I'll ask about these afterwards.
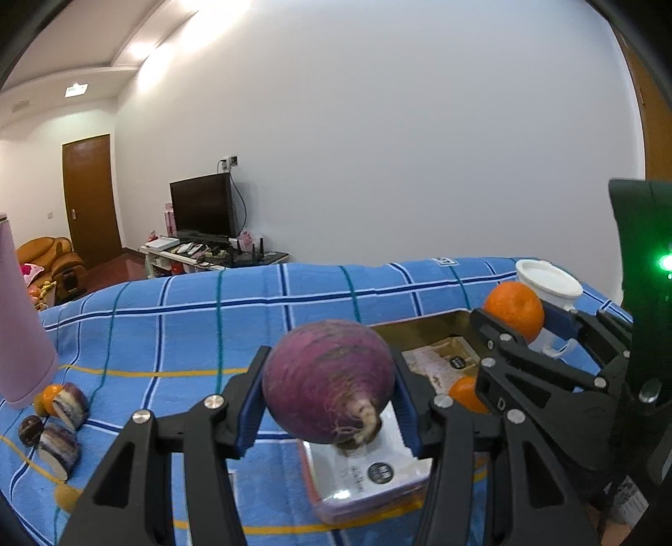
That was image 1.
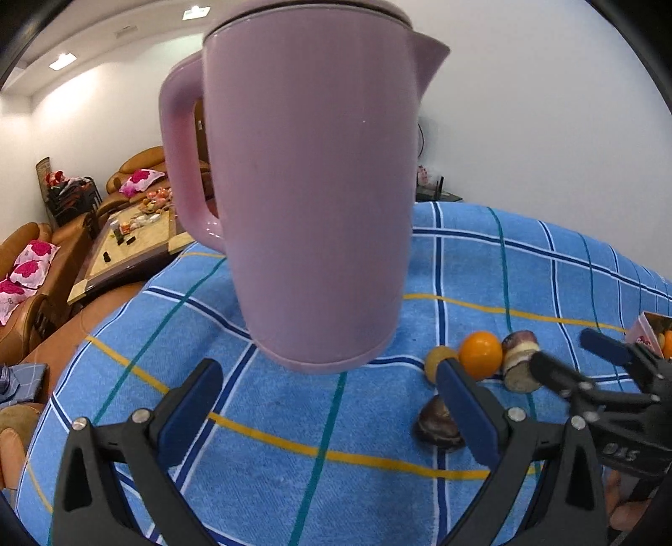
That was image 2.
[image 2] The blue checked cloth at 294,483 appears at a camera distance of 117 mm.
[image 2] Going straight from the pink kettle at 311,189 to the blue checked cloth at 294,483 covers 158 mm.
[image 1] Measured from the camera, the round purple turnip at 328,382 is 74 mm away.
